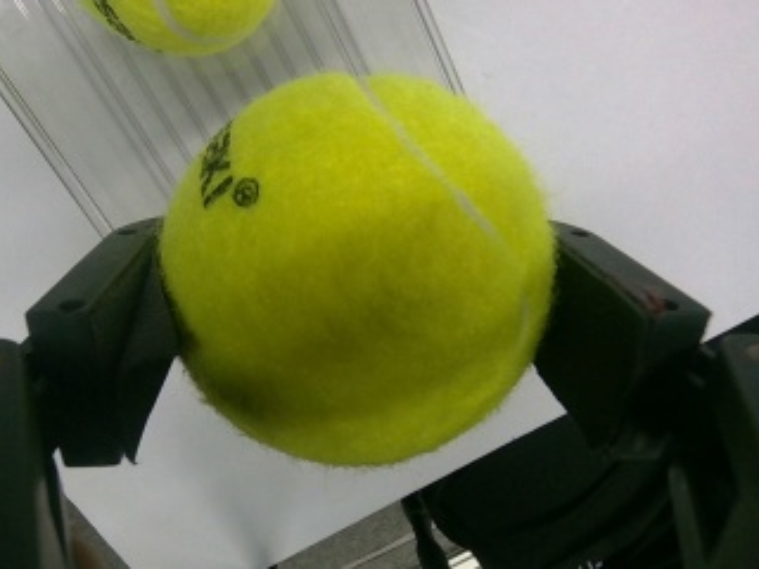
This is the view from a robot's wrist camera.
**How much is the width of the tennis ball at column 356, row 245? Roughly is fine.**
6 cm

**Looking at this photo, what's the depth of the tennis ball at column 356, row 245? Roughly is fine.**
7 cm

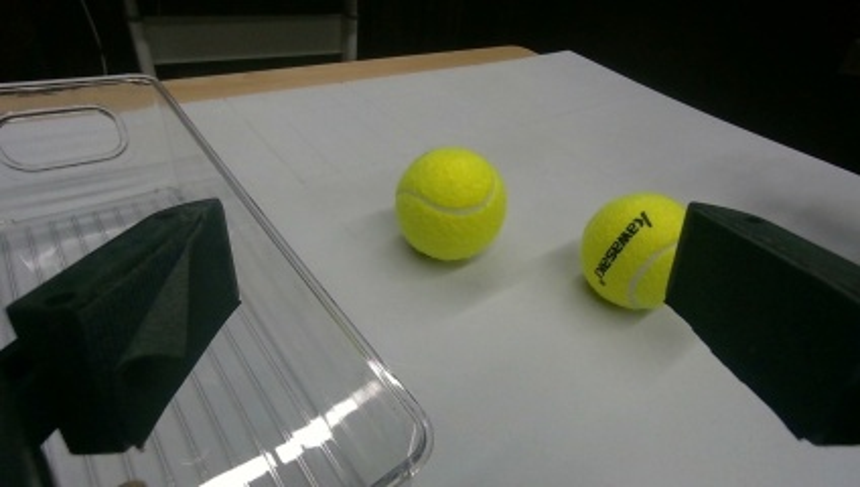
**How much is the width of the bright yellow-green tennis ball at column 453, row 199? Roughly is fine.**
6 cm

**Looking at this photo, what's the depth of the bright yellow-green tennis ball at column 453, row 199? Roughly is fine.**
23 cm

